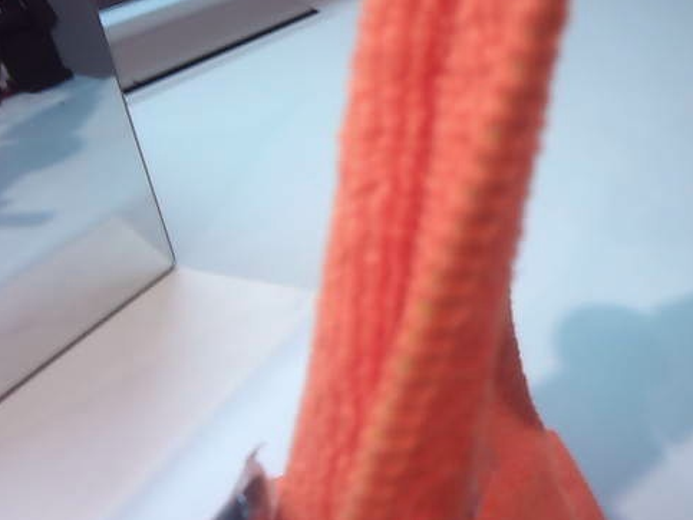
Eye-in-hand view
ok so the point at (x=115, y=509) and the point at (x=300, y=356), which one is further away from the camera in this shot
=> The point at (x=300, y=356)
in the picture how much farther away the point at (x=79, y=29) is than the point at (x=257, y=502)
=> About 0.225 m
What distance separates the point at (x=185, y=352) from the camera?
=> About 0.372 m
From the camera, how far is the point at (x=118, y=388)?
=> About 0.354 m
